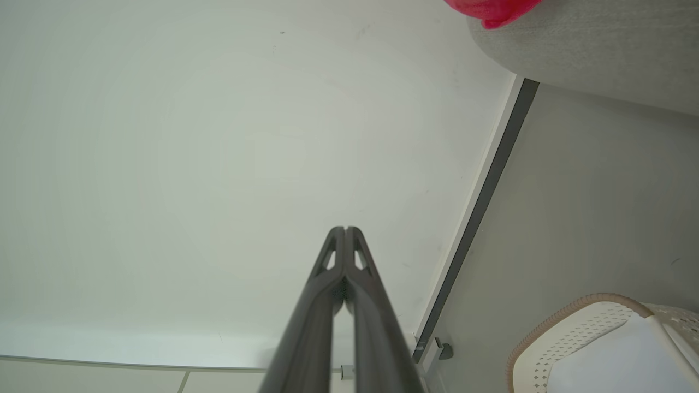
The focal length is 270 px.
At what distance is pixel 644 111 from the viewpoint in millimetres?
392

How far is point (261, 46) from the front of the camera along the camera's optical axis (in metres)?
0.53

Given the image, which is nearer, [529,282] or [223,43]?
[223,43]

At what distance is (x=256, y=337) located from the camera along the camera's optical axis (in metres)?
1.03

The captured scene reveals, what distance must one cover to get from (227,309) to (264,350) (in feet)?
0.91

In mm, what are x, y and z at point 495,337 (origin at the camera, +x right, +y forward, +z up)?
(397, 716, -326)

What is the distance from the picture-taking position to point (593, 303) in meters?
0.34

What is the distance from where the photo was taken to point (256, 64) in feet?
1.81

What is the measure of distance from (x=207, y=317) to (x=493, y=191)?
1.03 metres

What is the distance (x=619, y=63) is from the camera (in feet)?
0.59

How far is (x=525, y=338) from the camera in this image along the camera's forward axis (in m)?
0.43

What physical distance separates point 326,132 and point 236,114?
0.21m

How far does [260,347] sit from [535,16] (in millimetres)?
1221

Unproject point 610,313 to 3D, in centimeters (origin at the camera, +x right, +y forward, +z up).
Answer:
(36.7, 35.8, -13.4)

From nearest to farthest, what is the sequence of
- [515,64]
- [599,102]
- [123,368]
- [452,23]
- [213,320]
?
1. [515,64]
2. [599,102]
3. [452,23]
4. [123,368]
5. [213,320]

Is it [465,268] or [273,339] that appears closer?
[465,268]

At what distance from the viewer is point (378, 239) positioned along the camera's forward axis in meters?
0.82

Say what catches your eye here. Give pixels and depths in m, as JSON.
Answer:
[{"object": "basket", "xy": [567, 322], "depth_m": 0.388}, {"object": "seat", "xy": [590, 49], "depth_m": 0.192}]
